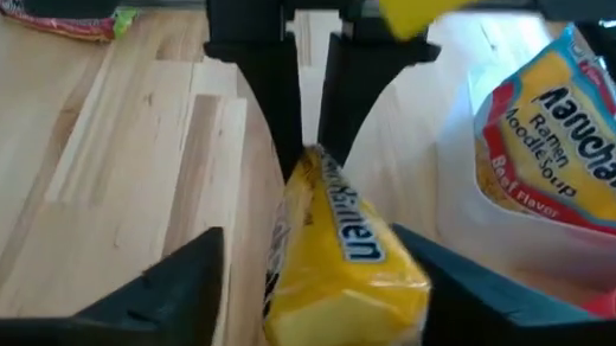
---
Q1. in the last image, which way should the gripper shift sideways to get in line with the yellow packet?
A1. right

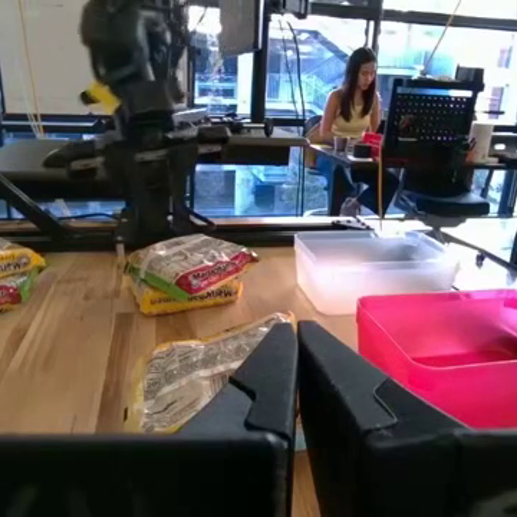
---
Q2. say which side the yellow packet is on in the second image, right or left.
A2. left

